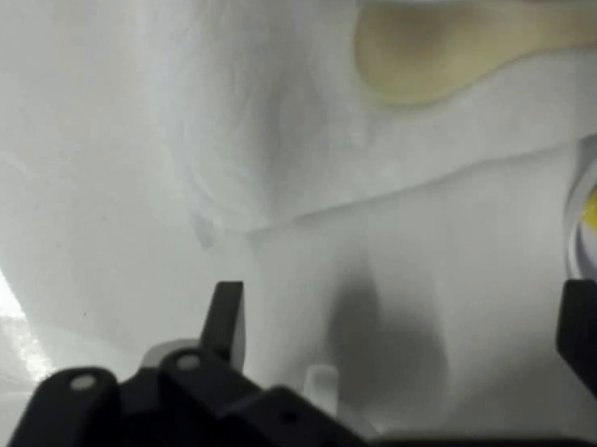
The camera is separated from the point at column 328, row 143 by 18.0 centimeters.
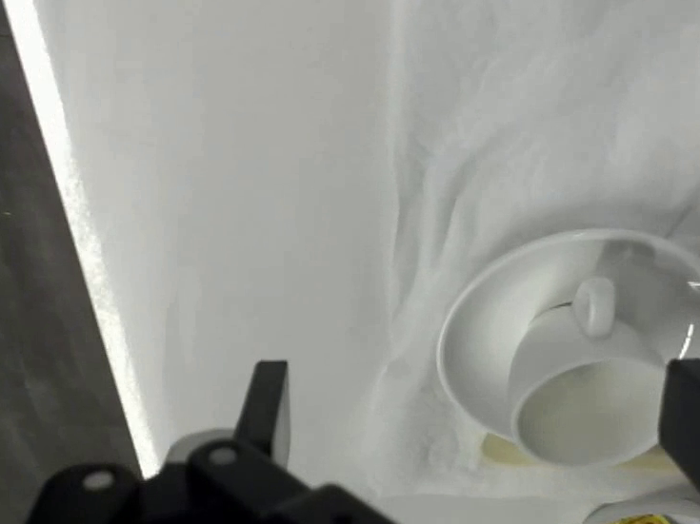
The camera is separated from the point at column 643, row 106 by 25.1 centimeters.
